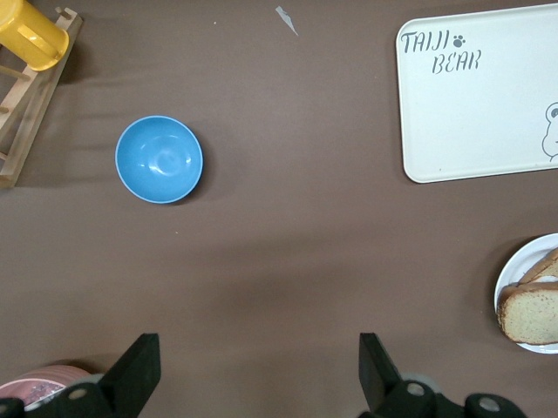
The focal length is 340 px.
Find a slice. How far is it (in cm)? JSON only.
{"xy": [527, 306], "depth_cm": 56.2}
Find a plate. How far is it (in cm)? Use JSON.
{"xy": [539, 247], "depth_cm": 57.7}
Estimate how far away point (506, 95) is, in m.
0.564
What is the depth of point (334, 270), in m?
0.598
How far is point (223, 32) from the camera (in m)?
0.544
